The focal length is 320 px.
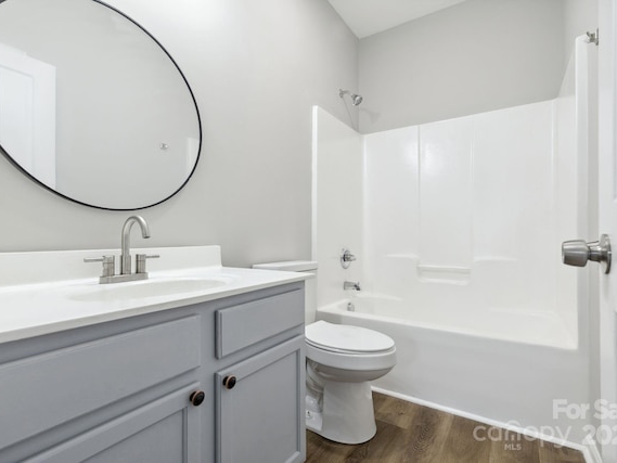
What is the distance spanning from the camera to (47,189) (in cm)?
103

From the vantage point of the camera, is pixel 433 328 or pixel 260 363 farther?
pixel 433 328

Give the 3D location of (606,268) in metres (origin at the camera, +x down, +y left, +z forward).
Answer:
(0.06, -0.51, 0.53)

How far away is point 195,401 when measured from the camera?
0.82 metres

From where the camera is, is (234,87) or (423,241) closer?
(234,87)

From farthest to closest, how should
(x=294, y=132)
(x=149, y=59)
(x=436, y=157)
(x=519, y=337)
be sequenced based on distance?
(x=436, y=157) > (x=294, y=132) > (x=519, y=337) > (x=149, y=59)

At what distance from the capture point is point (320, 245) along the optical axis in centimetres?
223

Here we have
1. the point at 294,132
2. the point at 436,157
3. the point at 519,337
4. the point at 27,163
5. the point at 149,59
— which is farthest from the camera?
the point at 436,157

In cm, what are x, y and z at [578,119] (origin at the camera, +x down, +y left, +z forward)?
(-55, -132, 151)

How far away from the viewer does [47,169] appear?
1.03 m

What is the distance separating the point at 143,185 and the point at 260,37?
1.14 m

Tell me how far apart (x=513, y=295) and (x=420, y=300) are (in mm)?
654

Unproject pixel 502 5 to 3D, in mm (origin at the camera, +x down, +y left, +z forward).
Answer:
(-1683, -1451, 2330)

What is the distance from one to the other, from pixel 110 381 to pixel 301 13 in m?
2.36

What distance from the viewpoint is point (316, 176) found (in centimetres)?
221

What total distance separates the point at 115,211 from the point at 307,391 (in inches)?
52.4

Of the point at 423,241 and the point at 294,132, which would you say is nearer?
the point at 294,132

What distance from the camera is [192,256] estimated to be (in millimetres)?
1383

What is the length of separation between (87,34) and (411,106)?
2.33m

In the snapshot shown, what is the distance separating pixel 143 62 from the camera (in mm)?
1271

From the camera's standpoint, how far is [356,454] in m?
1.45

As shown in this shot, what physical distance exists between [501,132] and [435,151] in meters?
0.47

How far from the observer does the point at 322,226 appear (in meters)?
2.27
